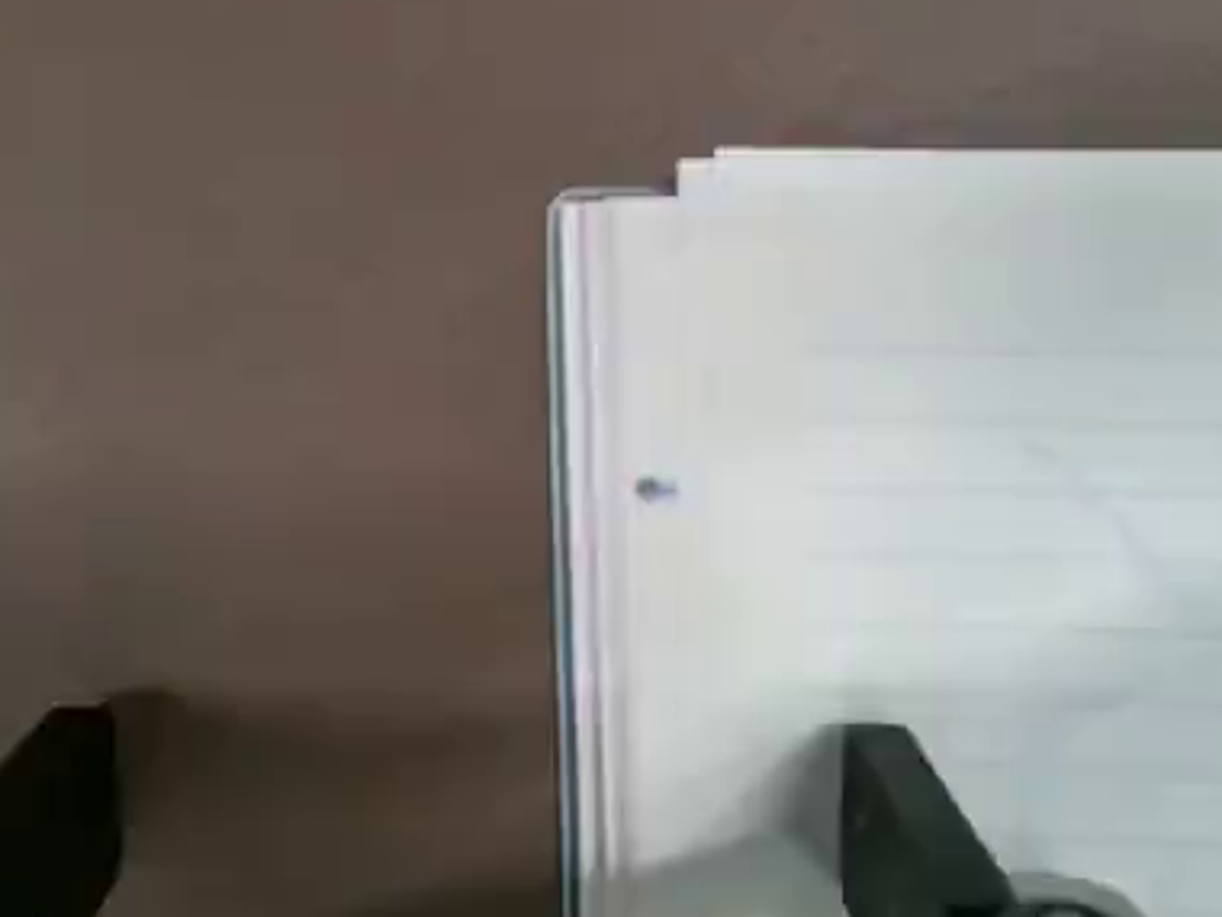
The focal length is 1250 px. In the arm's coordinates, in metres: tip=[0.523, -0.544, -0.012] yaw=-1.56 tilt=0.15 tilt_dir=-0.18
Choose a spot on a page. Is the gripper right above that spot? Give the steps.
Page: at (1094, 474)
Going straight down, the gripper lands at: (486, 734)
Error right in the picture ≈ 0.070 m
Error up in the picture ≈ 0.033 m
Picture right, in the arm's axes = (cos(yaw), sin(yaw)) = (cos(-1.56), sin(-1.56)) = (0.011, -1.000)
Picture up, in the arm's axes = (-sin(yaw), cos(yaw)) = (1.000, 0.011)
Move = error right * picture right + error up * picture up = 0.070 * (0.011, -1.000) + 0.033 * (1.000, 0.011) = (0.034, -0.070) m
New position = tip + move = (0.523, -0.544) + (0.034, -0.070) = (0.557, -0.614) m
Distance to move = sqrt(0.034^2 + (-0.070)^2) = 0.078 m
Lined up (within 0.02 m)? 0.078 >= 0.02, so no
